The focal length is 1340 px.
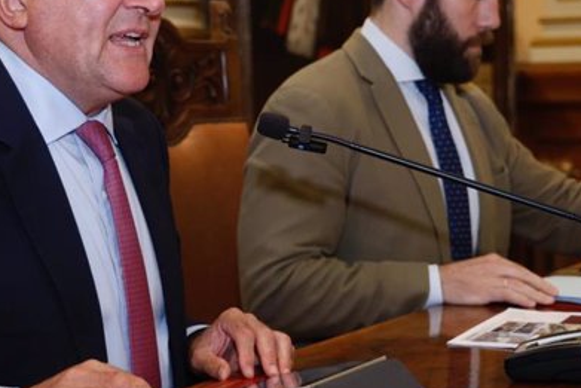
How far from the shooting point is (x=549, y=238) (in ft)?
11.1

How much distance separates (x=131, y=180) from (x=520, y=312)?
2.38 feet

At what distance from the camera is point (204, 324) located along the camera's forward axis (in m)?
2.19

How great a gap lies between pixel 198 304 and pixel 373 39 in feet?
2.62

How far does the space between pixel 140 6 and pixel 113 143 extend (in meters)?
0.24

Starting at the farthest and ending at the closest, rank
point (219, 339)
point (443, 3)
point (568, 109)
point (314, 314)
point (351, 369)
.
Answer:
point (568, 109) → point (443, 3) → point (314, 314) → point (219, 339) → point (351, 369)

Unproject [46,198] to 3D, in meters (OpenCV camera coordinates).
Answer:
(-0.35, 0.01, 1.91)

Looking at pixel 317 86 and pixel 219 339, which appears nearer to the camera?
pixel 219 339

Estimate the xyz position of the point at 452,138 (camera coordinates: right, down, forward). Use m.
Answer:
(0.38, -0.13, 3.15)

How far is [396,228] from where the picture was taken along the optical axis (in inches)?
115

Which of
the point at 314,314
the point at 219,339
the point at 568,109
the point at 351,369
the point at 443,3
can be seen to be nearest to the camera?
the point at 351,369

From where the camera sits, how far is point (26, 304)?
1875 mm

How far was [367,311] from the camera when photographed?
262cm

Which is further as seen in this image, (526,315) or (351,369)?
(526,315)

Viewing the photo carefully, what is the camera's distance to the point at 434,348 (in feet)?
6.75

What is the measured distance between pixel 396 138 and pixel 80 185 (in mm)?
1096

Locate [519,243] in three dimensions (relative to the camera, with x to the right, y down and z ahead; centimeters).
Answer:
(98, 21, 574)

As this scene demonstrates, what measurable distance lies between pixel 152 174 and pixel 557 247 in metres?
1.44

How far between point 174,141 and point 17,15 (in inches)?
34.1

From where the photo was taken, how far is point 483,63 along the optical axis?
18.0ft

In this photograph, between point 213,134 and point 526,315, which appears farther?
point 213,134

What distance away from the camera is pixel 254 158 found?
2828 millimetres

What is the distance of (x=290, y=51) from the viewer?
4363mm
